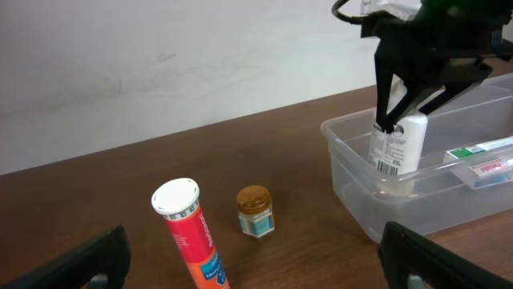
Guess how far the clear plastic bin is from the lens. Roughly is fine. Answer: 24 centimeters.
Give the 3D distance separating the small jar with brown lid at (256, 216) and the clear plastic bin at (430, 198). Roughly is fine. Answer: 17 centimeters.
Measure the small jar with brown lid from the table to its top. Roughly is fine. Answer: 5 centimeters.
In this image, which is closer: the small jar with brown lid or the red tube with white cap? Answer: The red tube with white cap.
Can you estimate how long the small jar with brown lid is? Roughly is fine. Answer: 6 centimeters.
